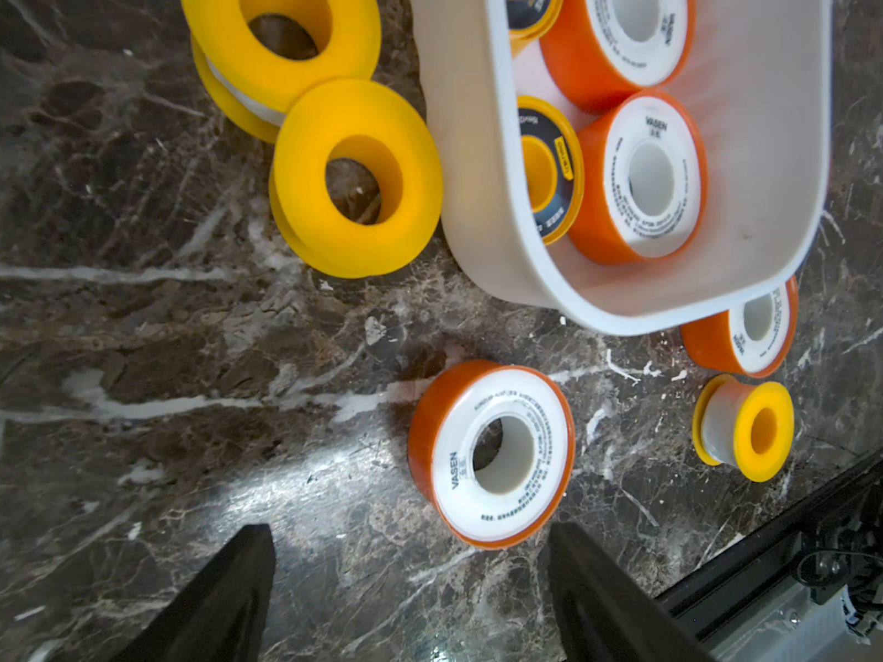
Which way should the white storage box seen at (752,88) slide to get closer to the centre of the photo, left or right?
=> Left
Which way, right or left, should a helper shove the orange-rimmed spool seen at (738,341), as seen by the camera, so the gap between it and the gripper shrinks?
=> Left
